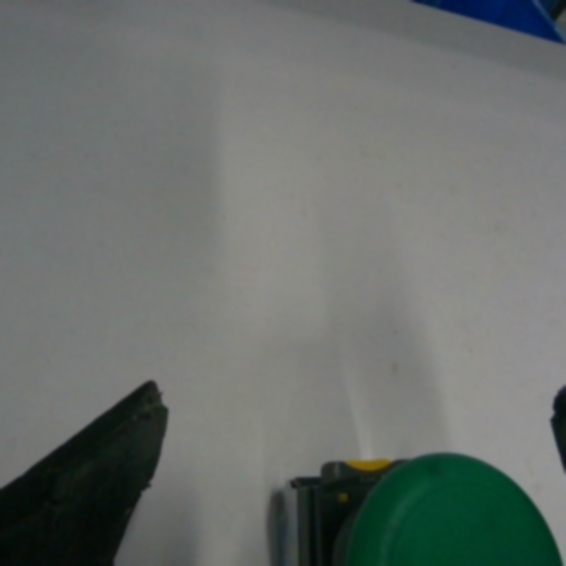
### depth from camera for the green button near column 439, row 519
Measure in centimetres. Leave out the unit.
7.0

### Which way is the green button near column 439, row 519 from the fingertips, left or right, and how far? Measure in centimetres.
right by 1.0

